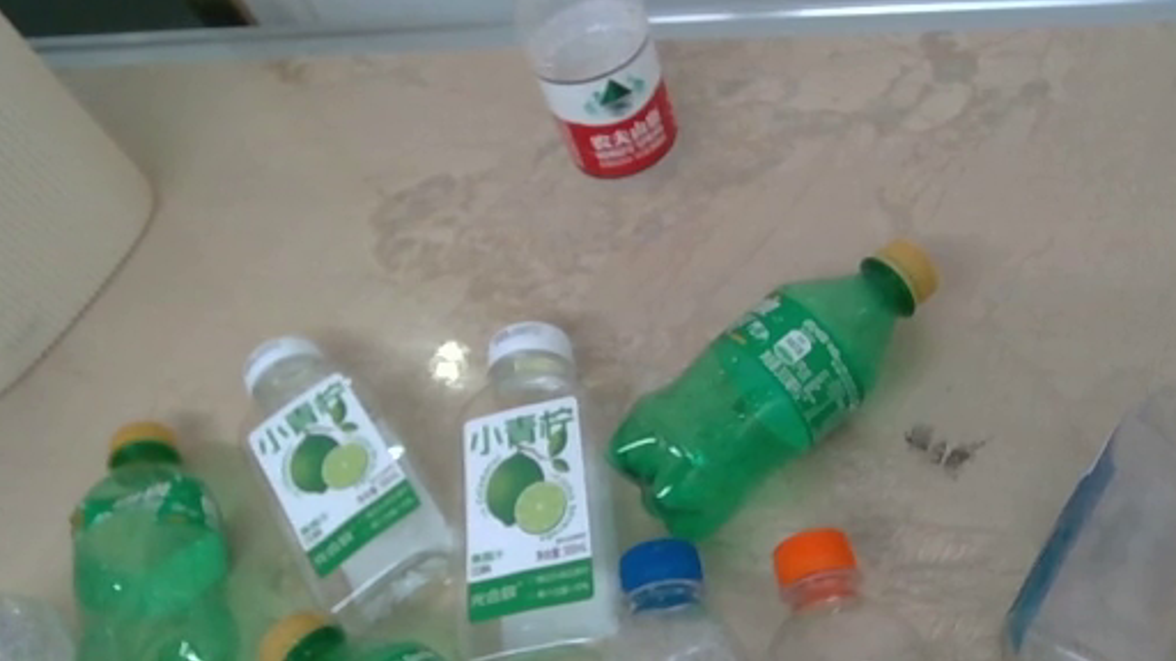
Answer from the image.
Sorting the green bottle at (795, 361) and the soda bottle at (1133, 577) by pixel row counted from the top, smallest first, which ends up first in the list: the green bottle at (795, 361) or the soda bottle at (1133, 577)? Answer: the green bottle
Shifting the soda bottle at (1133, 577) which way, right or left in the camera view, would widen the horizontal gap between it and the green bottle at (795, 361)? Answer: right
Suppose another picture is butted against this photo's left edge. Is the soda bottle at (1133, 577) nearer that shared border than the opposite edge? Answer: no
